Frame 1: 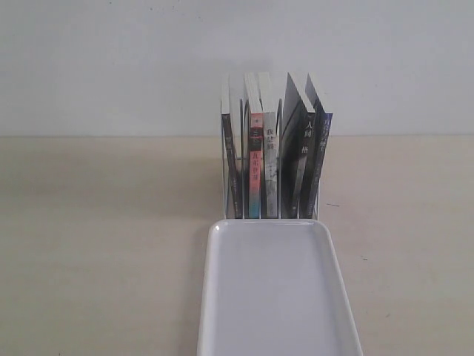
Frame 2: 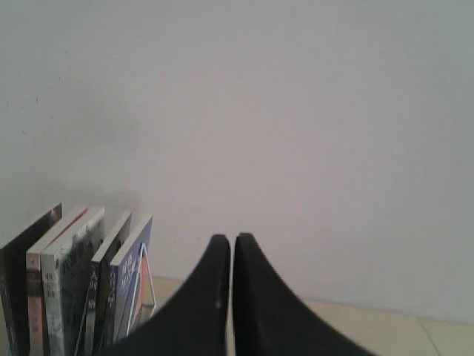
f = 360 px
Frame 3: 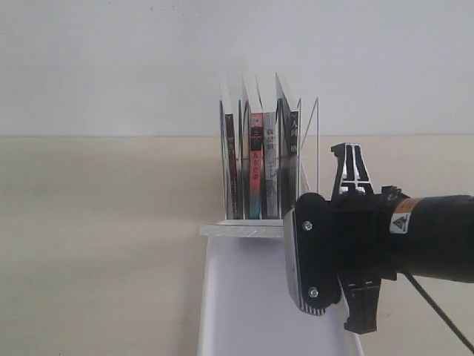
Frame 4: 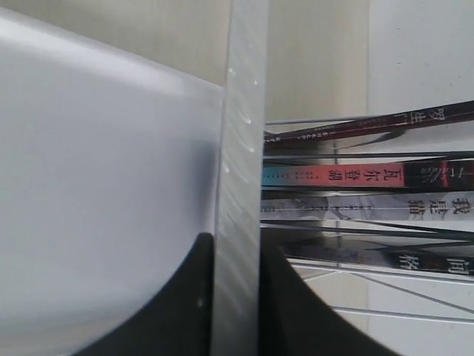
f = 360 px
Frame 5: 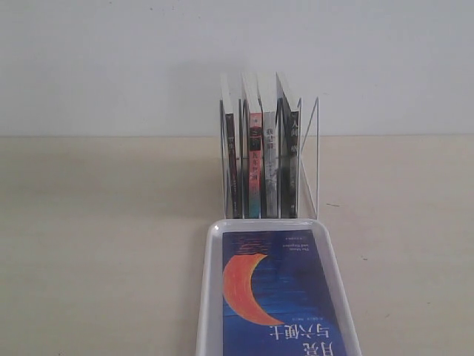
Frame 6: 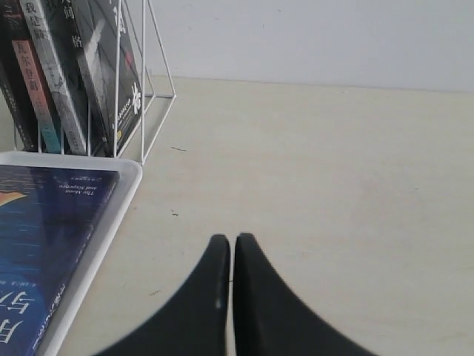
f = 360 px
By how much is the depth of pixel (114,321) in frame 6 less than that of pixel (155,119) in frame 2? 361 mm
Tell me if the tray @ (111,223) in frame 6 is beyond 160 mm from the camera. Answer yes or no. yes
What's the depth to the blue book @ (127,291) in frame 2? approximately 489 mm
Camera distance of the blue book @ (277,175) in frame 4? approximately 325 mm
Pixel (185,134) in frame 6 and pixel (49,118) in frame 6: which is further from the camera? pixel (185,134) in frame 6
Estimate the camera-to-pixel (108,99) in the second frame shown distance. approximately 648 mm
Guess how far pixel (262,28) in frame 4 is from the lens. approximately 105 mm
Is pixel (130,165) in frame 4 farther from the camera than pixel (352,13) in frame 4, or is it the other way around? pixel (352,13) in frame 4
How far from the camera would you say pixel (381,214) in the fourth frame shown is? approximately 257 mm
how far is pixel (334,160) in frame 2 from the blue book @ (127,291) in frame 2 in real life approximately 392 mm
